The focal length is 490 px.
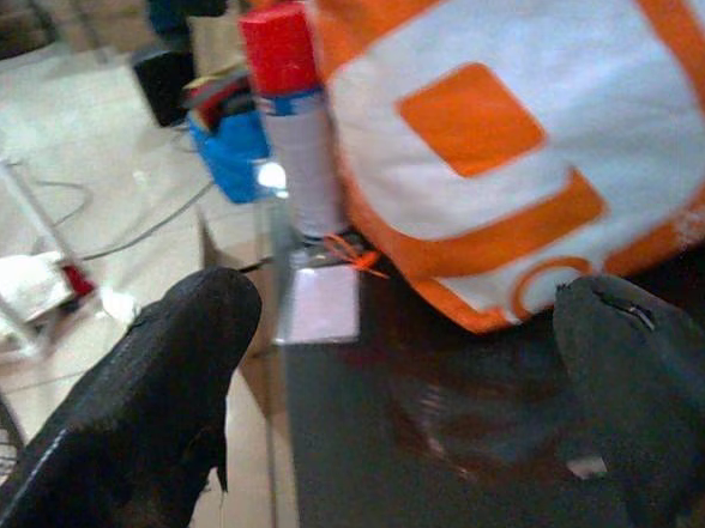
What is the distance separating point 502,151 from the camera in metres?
0.257

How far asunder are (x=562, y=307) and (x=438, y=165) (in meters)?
0.184

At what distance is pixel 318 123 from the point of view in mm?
368

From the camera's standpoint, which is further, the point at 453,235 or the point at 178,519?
the point at 453,235

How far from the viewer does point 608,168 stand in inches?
10.45

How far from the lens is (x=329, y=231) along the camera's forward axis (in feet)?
1.429

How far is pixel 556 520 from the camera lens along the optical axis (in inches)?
9.86

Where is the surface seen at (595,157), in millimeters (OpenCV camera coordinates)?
(133, -58, 260)

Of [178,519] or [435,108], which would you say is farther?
[435,108]

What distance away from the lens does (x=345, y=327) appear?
1.193ft

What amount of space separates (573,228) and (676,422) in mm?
243

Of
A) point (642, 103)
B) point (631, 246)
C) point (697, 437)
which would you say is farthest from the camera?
point (631, 246)

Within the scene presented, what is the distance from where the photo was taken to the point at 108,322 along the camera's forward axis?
1.144 meters

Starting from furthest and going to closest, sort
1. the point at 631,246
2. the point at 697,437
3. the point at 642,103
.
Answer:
the point at 631,246, the point at 642,103, the point at 697,437

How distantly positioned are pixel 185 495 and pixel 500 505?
237mm

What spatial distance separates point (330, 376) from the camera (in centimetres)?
34.0

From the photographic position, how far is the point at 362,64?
25.8 cm

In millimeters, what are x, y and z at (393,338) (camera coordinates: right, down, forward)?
(30, 54, 354)

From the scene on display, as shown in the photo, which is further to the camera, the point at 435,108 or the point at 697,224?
the point at 697,224

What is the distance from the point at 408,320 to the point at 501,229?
110 millimetres

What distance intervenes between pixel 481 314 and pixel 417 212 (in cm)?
8.8

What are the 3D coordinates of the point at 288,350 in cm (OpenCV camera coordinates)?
(-4.8, 6.4, 36.4)

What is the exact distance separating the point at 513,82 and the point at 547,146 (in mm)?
40
